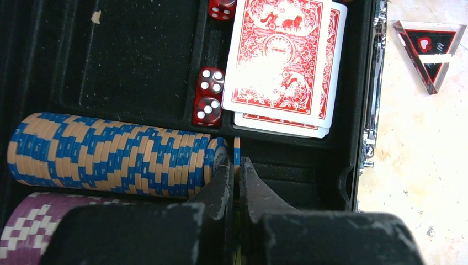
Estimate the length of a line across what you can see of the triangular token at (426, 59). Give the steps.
True size ≈ 5.7 cm
Endpoints: (425, 86), (429, 23)
Size in the image = √((429 − 425)² + (86 − 23)²) = 63 px
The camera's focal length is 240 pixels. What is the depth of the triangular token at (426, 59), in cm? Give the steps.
Depth = focal length × true size / size in the image = 240 × 5.7 / 63 = 21.7 cm
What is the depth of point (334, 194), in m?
0.16
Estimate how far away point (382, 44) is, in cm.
19.4
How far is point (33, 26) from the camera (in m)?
0.12
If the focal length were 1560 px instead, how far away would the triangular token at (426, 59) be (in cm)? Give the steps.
Depth = focal length × true size / size in the image = 1560 × 5.7 / 63 = 141.1 cm
